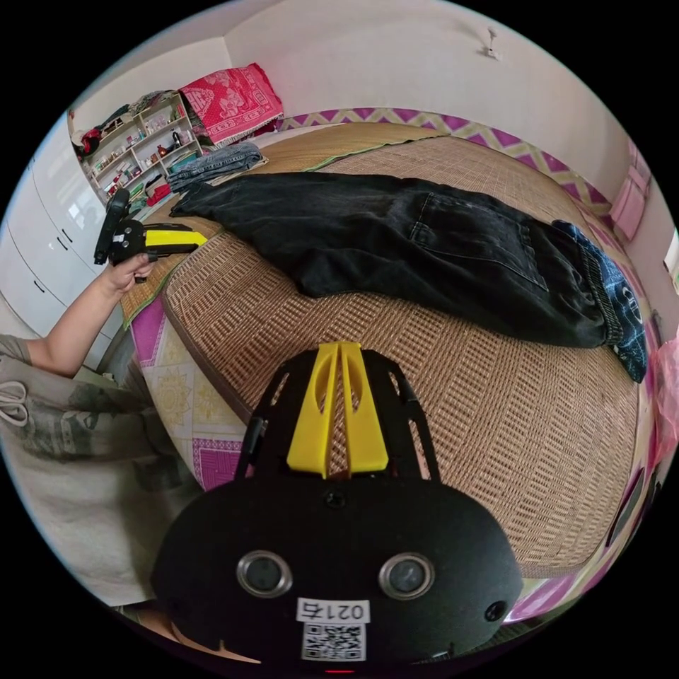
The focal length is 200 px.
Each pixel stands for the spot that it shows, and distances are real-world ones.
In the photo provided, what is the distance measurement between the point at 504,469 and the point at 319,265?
15.27 inches

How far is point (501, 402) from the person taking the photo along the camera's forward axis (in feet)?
0.698

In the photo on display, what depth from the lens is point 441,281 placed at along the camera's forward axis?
266 millimetres

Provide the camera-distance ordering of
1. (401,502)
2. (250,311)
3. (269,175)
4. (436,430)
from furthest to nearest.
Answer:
(269,175) > (250,311) > (436,430) > (401,502)

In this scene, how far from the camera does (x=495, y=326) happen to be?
246 mm

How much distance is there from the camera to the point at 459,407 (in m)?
0.219

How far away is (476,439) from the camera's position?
0.200m

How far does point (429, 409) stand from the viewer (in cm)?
22.3

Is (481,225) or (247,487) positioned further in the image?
(481,225)

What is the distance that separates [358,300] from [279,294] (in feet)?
0.445

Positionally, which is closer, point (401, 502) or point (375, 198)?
point (401, 502)

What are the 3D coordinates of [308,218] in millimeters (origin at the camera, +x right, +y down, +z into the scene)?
(-73, -280, 372)

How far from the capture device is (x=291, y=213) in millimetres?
397

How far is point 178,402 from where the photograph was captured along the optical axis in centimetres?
26.9

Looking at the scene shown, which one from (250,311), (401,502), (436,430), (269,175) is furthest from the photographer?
(269,175)

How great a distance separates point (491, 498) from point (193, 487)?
0.419 m

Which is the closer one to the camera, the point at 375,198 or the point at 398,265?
the point at 398,265

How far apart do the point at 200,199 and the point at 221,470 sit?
979 mm

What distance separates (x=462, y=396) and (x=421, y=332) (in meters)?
0.102

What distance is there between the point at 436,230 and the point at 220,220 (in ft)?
1.866

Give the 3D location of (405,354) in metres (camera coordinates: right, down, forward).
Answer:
(0.083, 0.007, 0.255)

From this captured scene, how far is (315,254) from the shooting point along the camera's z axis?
0.296m

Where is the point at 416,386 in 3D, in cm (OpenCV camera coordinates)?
(9.2, 4.5, 23.4)
